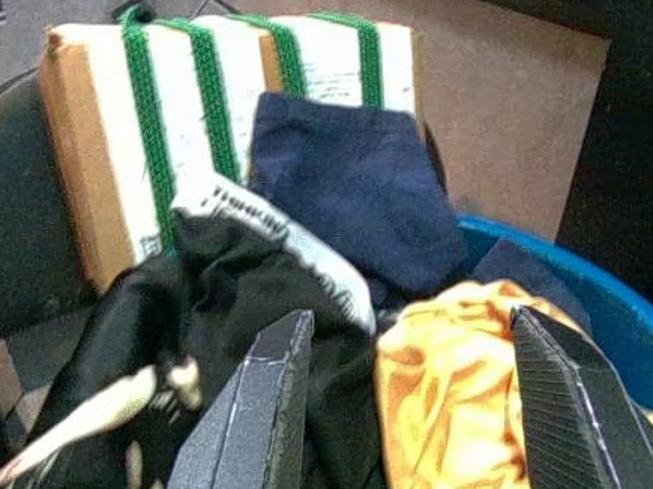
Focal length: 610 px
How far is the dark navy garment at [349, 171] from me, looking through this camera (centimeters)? About 37.7 cm.
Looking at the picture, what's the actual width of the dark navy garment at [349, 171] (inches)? About 6.0 in.
